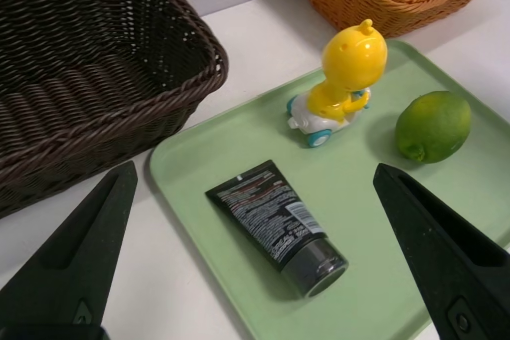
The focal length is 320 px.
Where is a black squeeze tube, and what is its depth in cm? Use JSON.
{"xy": [257, 198], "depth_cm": 29.3}
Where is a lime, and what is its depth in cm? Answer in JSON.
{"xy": [434, 120], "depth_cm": 29.9}
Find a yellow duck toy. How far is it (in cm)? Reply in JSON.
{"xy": [323, 108], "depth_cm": 31.4}
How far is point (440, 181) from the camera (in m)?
0.337
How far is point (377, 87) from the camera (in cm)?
39.6
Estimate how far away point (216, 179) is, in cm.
32.0
